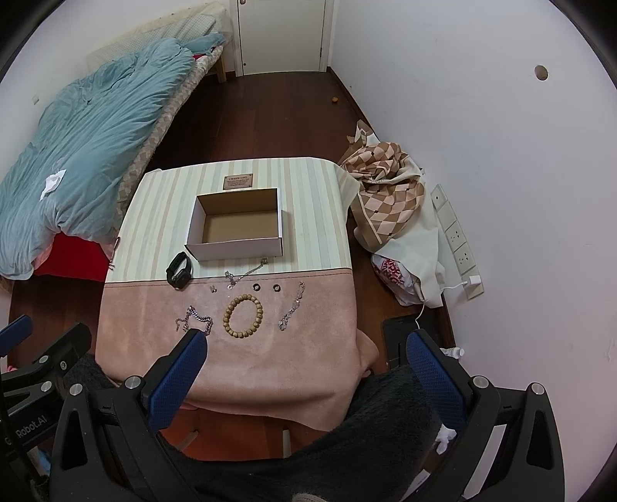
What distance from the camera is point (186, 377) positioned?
0.276ft

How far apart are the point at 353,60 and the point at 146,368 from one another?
2.094m

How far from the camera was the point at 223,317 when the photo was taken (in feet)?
1.368

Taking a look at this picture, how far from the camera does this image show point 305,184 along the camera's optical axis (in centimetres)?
56.5

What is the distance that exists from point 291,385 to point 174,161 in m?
1.435

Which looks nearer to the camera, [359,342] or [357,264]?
[359,342]

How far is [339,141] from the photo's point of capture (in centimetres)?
135.3

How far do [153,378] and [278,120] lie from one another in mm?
1712

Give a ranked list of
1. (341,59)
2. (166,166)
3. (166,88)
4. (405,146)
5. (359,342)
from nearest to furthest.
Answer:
(359,342) → (166,88) → (405,146) → (166,166) → (341,59)

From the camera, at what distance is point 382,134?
1201 millimetres

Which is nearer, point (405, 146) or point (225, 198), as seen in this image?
point (225, 198)

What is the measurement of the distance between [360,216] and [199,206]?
61.0 centimetres

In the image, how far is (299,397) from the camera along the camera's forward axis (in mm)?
366

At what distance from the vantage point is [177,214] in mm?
512

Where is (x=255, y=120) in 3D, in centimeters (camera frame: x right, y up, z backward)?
(-35.7, 99.7, -142.9)

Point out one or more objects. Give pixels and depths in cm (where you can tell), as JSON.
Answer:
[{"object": "small cloth-covered table", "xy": [309, 347], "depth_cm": 40.3}, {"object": "empty open cardboard box", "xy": [235, 224], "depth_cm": 50.3}, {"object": "wooden bead bracelet", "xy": [243, 316]}, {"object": "chunky silver chain bracelet", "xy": [200, 318]}, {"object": "black smart band", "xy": [179, 271]}, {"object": "slim silver bracelet", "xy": [291, 311]}]

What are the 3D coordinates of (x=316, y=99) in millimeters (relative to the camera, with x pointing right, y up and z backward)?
(75, 1321, -1606)

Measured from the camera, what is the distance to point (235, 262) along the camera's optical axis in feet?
1.528
